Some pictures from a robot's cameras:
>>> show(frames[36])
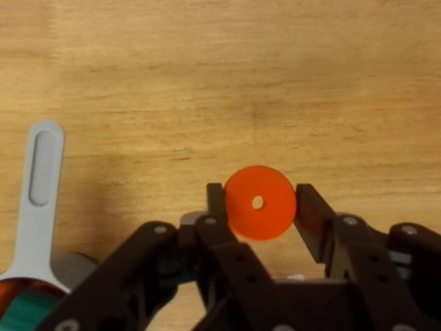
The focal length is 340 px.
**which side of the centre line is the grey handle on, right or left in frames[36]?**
left

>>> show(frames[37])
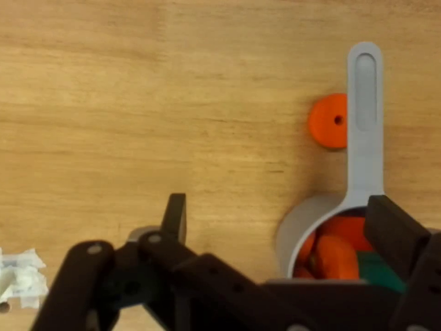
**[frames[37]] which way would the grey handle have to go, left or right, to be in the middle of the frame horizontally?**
left

